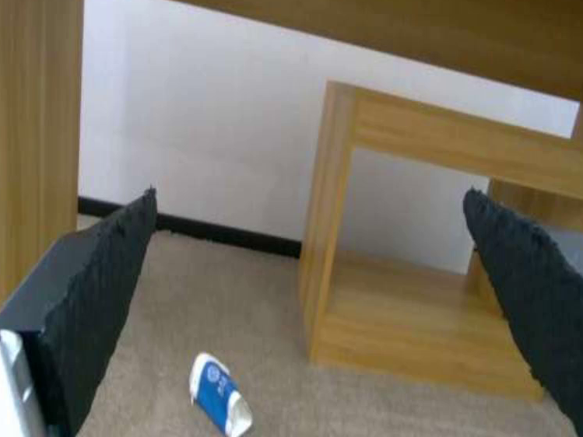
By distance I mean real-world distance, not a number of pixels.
The spot at 168,43 is how far from the spot at 296,335?
76.9 cm.
The spot at 242,103 is how far from the spot at 335,152?
46.5 cm.
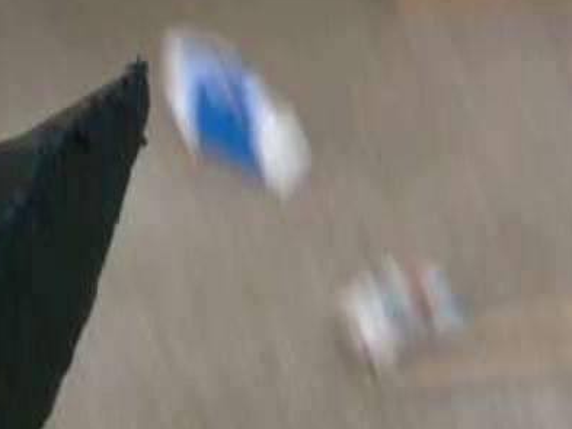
The spot at 329,183 is how far from the spot at 460,317?
16.8 cm.
The spot at 239,425 is how far from the spot at 200,166?
22.3 cm.
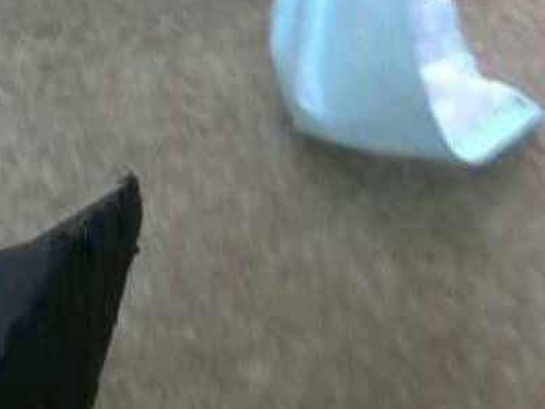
The spot at 320,315 is how far from the spot at 443,194?
5.3 cm.
The spot at 369,60 is how far from the spot at 389,384?
7.6 cm.
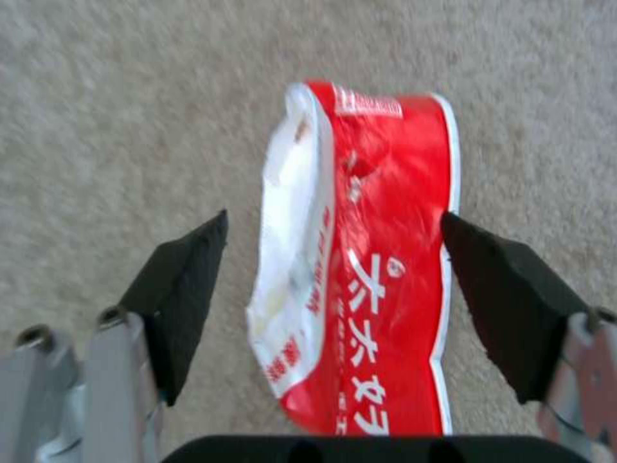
The spot at 93,111 is how far from the spot at 106,116?
0.8 cm.
The spot at 120,52 is how far from the spot at 119,41?
0.6 cm.
